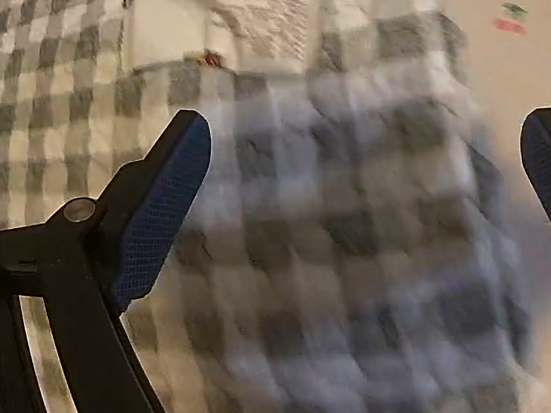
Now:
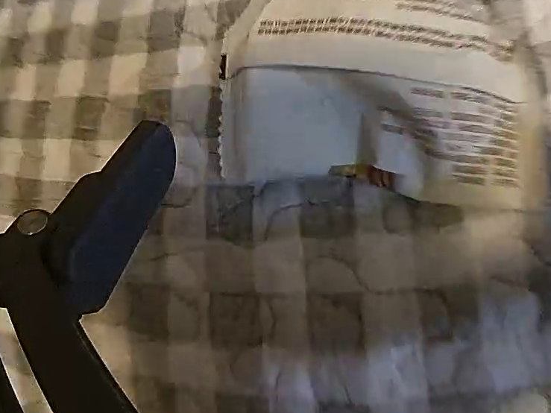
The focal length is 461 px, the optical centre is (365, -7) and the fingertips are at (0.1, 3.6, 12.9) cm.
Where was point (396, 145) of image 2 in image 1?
[220, 34]
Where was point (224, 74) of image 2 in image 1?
[126, 4]
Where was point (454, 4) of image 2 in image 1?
out of view
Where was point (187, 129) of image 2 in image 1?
[106, 46]
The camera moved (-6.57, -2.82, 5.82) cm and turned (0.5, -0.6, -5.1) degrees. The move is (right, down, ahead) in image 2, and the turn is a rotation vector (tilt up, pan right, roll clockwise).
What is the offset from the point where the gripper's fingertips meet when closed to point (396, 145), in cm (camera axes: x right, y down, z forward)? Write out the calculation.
Match in image 1: (220, 34)
Lens distortion: small
Without the rotation = (220, 34) rotated by (-0.5, 0.6, 5.1) degrees = (222, 25)
Shift in x = 222 - 396 = -174 px
Pixels from centre = 222 - 365 = -143 px
Depth = (focal length * move right - pixels from centre * move ahead) / shift = (461 * (-6.57) - (-143) * 5.82) / (-174) = (-3028.77 - (-832.26)) / (-174) = -2196.51 / (-174) = 12.6 cm
Right of the camera ~ 0.9 cm
Down from the camera ~ 4.3 cm
Offset = (right, down, depth) - fingertips = (0.9, 4.3, 12.6) - (0.1, 3.6, 12.9) = (0.8, 0.7, -0.3) cm
Between the fingers? yes
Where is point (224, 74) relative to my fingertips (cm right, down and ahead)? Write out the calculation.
Match in image 1: (126, 4)
Lens distortion: too large to triangulate
Depth ~ 14.3 cm
Right of the camera ~ -4.6 cm
Down from the camera ~ 2.6 cm
Offset = (right, down, depth) - fingertips = (-4.6, 2.6, 14.3) - (0.1, 3.6, 12.9) = (-4.7, -1.0, 1.4) cm
Between the fingers? no
